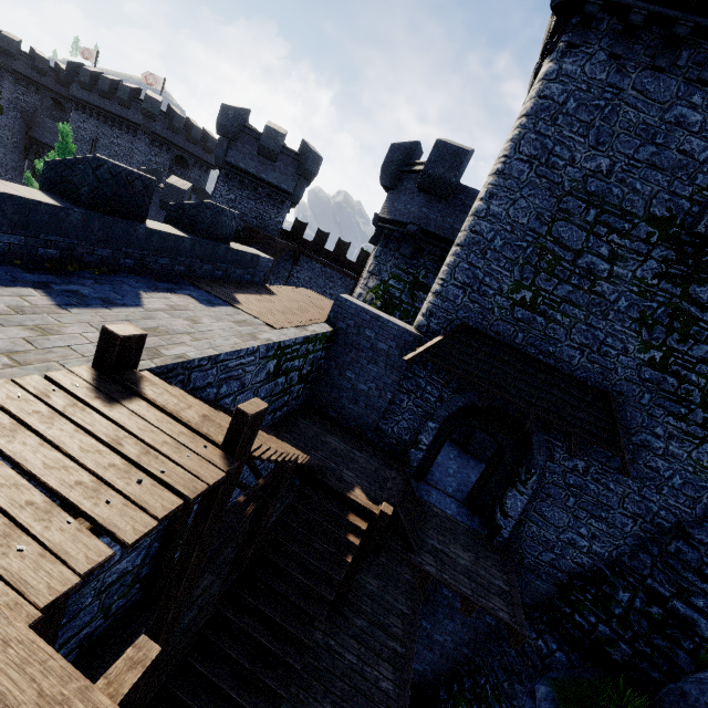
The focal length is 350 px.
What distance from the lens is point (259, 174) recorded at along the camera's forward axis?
79.7ft

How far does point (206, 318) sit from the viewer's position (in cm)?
715

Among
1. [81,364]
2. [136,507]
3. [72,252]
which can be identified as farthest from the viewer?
[72,252]

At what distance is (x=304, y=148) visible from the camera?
2417 centimetres

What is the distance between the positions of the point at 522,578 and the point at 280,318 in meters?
10.7

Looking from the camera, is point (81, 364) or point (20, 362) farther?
point (81, 364)

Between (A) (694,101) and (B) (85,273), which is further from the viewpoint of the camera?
(A) (694,101)

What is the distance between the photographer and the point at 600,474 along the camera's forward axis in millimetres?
9938

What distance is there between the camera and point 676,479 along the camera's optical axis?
9438 mm

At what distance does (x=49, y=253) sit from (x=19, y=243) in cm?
47

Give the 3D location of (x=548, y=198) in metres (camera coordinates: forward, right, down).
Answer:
(9.40, 5.15, -4.13)

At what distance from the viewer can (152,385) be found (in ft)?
12.6

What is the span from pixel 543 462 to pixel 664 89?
9805 mm

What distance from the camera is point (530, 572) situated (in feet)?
35.4

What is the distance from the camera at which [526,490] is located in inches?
407

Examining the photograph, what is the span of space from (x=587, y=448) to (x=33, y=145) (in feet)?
206

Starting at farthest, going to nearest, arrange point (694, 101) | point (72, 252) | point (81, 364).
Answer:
1. point (694, 101)
2. point (72, 252)
3. point (81, 364)

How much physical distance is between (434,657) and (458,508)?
207 inches

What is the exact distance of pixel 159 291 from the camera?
24.5ft

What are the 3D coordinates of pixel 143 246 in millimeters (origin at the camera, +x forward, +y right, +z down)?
(7691, -4579, -2343)

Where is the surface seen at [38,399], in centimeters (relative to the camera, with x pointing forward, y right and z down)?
(304, -271, 39)

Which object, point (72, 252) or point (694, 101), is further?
point (694, 101)

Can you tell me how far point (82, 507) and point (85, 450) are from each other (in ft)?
1.88
